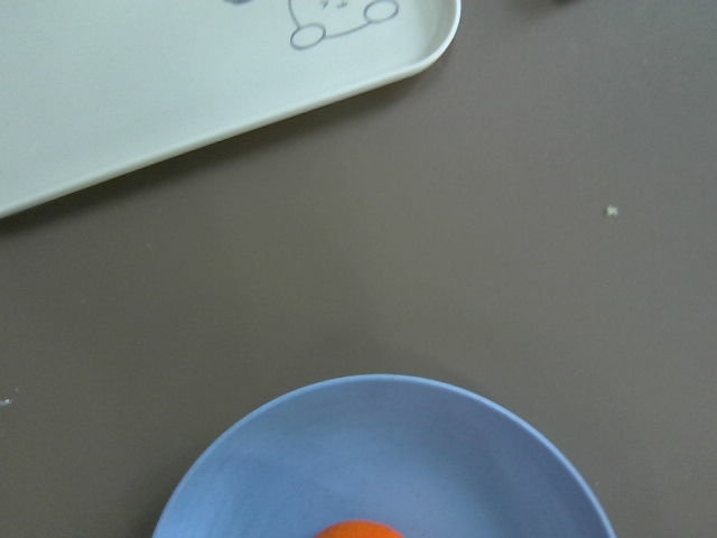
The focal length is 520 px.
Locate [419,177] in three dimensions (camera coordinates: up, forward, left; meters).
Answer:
(0.047, 0.273, -0.031)

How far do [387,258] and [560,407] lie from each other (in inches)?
4.54

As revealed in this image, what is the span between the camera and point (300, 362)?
0.27m

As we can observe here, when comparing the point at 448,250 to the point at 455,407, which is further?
the point at 448,250

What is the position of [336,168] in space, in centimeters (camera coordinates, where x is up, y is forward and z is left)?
(5.3, 27.7, 1.2)

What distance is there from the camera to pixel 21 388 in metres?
0.28

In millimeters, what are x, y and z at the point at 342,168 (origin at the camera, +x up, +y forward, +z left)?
(53, 276, 9)

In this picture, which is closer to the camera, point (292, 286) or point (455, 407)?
point (455, 407)

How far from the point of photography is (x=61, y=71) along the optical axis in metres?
0.29

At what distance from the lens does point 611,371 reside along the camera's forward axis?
0.26 metres

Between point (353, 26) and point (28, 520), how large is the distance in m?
0.32

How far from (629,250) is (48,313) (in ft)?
1.02

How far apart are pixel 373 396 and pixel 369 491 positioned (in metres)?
0.05

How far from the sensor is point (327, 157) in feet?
0.91

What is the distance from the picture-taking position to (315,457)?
0.25m

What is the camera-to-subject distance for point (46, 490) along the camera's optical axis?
0.28m

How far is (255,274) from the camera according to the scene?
27.6 centimetres

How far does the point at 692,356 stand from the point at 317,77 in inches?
9.43

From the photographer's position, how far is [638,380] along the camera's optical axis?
0.26 metres

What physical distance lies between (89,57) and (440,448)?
0.922ft

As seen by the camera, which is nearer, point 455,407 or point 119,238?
point 455,407
